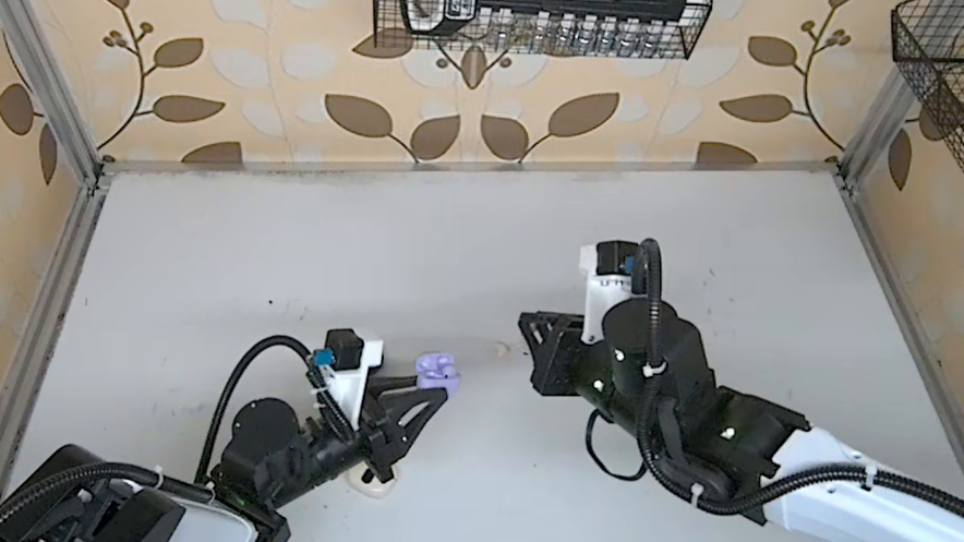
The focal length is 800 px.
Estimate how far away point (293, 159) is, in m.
1.254
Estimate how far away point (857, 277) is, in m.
1.108
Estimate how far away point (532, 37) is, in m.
0.890
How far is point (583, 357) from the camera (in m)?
0.690
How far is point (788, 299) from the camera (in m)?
1.071
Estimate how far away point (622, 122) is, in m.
1.200
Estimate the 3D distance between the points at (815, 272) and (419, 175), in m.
0.580
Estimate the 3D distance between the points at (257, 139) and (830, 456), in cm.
91.2
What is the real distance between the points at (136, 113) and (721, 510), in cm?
96.8
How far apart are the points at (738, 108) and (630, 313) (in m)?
0.694
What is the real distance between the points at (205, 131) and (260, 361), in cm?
53.7
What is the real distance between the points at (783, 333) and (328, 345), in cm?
63.2
